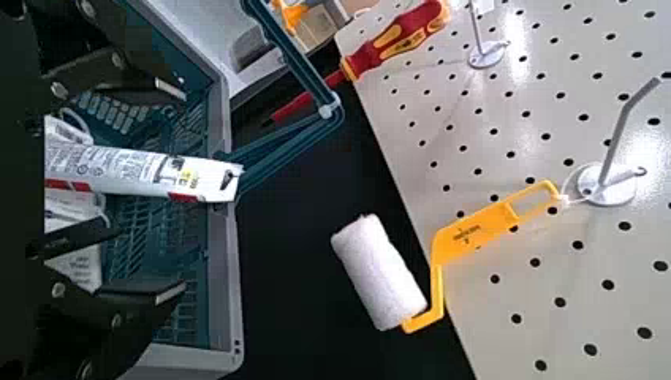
Depth comparison of the spot at (266,105) and the spot at (377,75): the farther is the spot at (266,105).
The spot at (223,117) appears at a camera distance of 328 millimetres.
The range from the camera to the spot at (206,268) is 242 millimetres.
Between the spot at (597,205) and the spot at (399,173), the one closer to the camera is the spot at (597,205).
